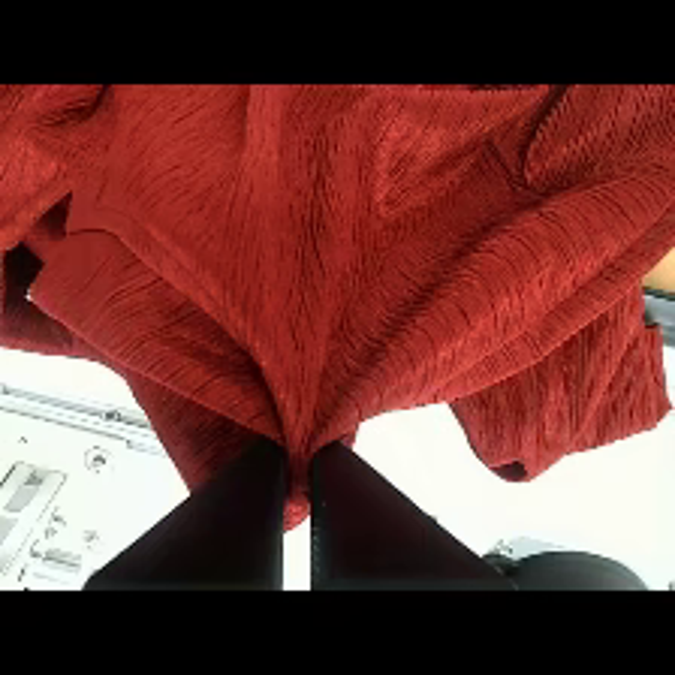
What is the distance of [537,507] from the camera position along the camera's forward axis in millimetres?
397

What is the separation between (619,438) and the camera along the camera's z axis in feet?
1.181

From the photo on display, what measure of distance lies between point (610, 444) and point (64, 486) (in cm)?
32.2

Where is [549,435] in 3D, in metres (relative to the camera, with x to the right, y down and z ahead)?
(0.128, 0.030, 0.344)

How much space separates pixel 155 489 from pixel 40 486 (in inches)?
2.73

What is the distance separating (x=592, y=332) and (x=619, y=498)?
113 millimetres

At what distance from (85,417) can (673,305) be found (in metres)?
0.318

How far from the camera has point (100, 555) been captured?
46.3cm

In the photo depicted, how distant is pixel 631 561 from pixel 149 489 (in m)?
0.289

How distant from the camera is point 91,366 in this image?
1.285 ft

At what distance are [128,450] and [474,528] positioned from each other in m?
0.212

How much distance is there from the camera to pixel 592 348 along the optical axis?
0.329m

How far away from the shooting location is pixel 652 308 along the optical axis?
13.11 inches

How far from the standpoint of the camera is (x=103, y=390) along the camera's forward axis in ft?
1.302

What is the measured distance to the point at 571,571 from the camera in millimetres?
401

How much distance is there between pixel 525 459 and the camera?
348 millimetres

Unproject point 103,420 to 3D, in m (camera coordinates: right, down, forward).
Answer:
(-0.111, 0.027, 0.407)

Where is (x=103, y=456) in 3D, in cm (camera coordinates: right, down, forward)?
(-11.5, 5.0, 42.0)
